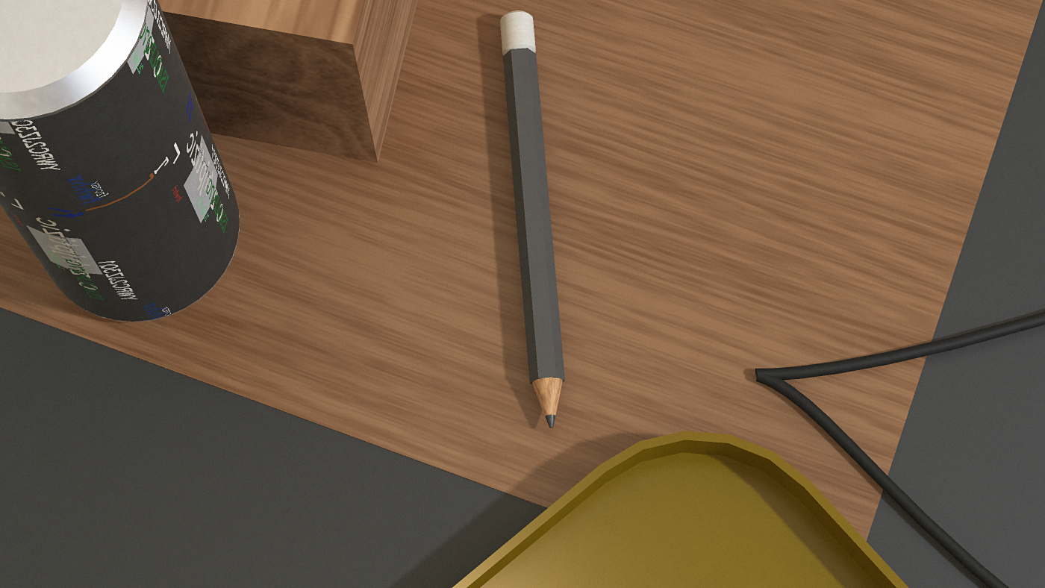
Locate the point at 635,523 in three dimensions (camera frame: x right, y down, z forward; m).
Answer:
(0.029, 0.058, 0.494)

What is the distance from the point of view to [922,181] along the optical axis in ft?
1.732

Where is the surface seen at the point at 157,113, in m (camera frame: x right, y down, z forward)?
(-0.080, -0.039, 0.427)

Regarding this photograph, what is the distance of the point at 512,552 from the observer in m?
0.483

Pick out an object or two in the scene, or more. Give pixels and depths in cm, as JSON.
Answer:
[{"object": "pencil", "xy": [532, 211], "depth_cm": 51.7}]

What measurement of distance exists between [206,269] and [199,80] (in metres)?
0.049

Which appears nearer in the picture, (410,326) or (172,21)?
(172,21)

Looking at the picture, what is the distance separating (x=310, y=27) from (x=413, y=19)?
0.083 metres

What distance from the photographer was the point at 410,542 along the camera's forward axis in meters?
0.497

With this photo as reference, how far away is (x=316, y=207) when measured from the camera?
1.732 feet

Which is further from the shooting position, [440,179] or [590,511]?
[440,179]

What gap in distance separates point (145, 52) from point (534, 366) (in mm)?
144

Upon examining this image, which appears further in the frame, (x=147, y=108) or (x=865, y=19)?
(x=865, y=19)

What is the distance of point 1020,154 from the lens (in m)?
0.530

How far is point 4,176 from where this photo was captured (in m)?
0.426

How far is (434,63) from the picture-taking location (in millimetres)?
542

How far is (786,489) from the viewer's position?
49.6 cm
